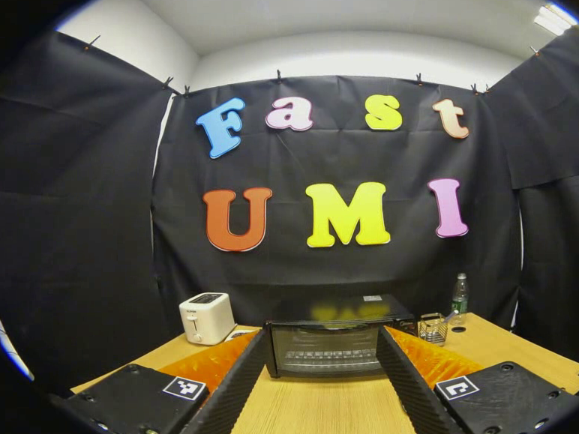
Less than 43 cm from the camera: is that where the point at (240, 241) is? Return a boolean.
False

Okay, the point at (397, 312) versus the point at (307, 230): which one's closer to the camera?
Looks like the point at (397, 312).

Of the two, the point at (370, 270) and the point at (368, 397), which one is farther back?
The farther one is the point at (370, 270).

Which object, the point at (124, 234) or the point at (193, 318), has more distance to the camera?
The point at (124, 234) is further away.

